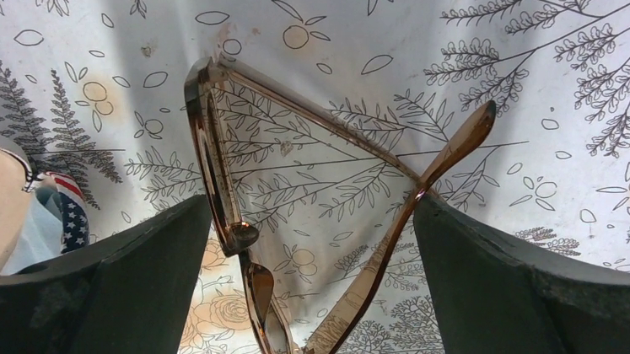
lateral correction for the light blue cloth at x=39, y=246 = left
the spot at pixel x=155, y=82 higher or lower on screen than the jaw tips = higher
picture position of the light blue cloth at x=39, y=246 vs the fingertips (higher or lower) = lower
